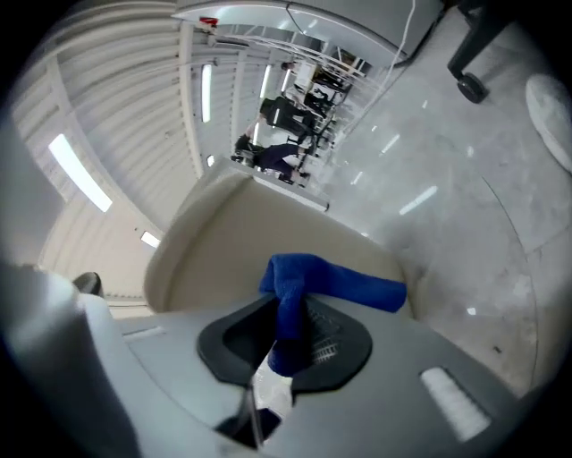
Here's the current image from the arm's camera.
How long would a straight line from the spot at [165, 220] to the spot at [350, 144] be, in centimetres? ~406.0 cm
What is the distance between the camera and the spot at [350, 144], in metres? ~0.842 m
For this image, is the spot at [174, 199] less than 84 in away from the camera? no
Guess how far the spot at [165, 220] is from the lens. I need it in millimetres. ~2729 mm
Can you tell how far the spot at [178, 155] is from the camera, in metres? ~2.331 m
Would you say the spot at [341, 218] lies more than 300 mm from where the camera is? yes
